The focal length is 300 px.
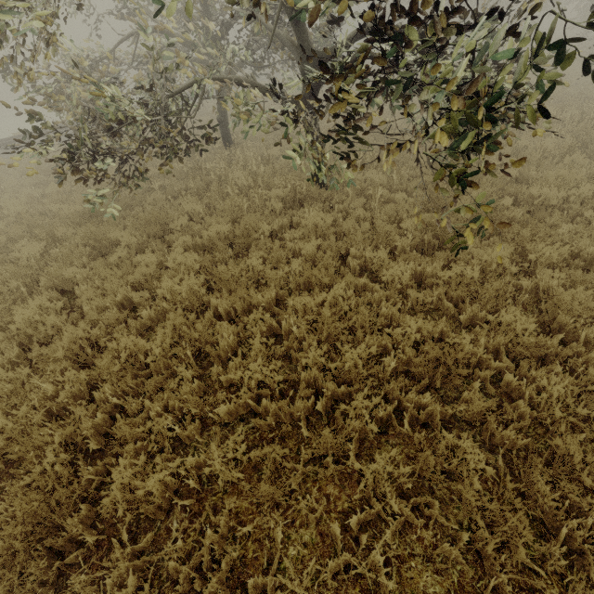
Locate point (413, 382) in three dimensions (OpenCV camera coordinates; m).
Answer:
(1.56, 1.15, 3.98)

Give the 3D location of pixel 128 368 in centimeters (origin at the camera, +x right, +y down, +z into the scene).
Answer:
(-243, 104, 429)

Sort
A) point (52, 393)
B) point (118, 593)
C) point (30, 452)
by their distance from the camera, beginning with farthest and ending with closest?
point (52, 393) → point (30, 452) → point (118, 593)

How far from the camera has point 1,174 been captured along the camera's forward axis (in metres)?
12.7

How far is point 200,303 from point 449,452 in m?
4.45

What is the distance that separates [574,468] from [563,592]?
1.08 m

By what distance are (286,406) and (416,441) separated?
1.53 meters

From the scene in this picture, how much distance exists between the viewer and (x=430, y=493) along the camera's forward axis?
3037 mm

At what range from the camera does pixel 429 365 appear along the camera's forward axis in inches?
146

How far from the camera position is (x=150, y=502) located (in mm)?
2930

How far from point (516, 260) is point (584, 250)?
1.07 meters

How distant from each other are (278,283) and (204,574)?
3928mm

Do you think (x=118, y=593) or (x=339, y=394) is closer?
(x=118, y=593)

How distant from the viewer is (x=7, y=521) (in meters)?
3.15

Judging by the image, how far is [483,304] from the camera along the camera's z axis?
4.57 m

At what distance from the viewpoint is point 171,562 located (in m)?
2.58

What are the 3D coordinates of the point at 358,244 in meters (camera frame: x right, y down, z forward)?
(1.27, -1.08, 6.13)

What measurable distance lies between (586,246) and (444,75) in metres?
4.78

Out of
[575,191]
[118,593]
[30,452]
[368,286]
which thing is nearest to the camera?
[118,593]

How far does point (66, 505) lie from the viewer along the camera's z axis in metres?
3.00

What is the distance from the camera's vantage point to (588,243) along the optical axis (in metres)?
5.19

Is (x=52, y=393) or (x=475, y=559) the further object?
(x=52, y=393)

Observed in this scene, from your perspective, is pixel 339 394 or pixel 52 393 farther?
pixel 52 393
